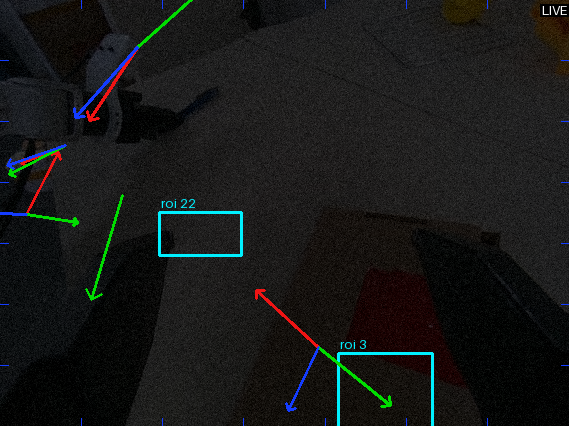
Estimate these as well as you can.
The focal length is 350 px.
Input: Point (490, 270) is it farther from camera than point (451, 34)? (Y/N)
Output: N
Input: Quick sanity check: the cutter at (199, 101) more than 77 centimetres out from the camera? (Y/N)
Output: N
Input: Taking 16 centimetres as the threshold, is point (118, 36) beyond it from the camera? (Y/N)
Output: Y
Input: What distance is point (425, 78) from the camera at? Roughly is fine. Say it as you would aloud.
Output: forty-three centimetres
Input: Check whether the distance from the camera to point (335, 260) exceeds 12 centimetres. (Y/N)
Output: Y
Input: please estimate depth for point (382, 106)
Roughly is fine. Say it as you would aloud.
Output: forty-one centimetres
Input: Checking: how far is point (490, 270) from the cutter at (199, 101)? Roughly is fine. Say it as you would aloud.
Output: fifty centimetres
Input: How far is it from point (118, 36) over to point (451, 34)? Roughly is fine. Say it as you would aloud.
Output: forty-six centimetres
